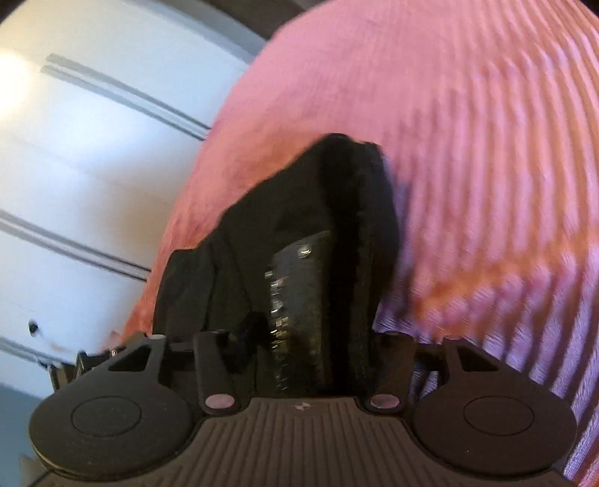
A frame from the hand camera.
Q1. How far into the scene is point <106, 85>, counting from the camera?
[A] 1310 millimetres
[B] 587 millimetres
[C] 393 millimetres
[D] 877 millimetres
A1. D

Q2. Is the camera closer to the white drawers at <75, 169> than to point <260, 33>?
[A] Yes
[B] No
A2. A

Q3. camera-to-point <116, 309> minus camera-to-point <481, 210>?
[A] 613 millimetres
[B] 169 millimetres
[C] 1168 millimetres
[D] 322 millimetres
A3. C

